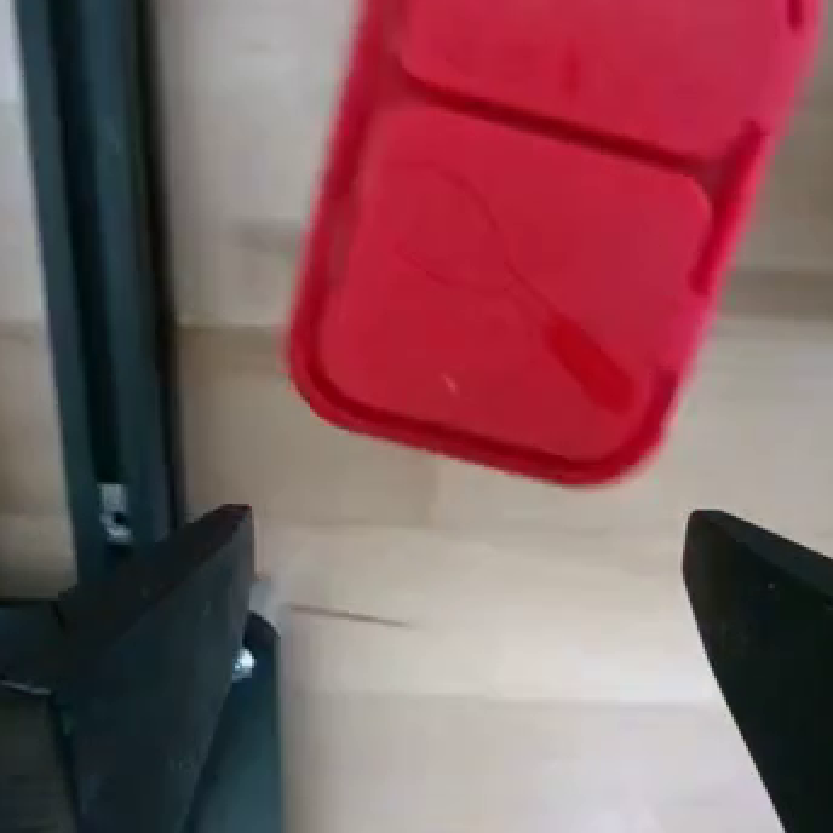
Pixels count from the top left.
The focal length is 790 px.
With pixel columns counted from the left edge, is the centre column minus the small red-lidded container seen at (572, 85)'s column negative or positive?
Negative.

Suppose a robot must pull the small red-lidded container seen at (572, 85), not push it, so it lines up with the image centre. Which side of the small red-lidded container seen at (572, 85) should the gripper hold, right or left?
Left.

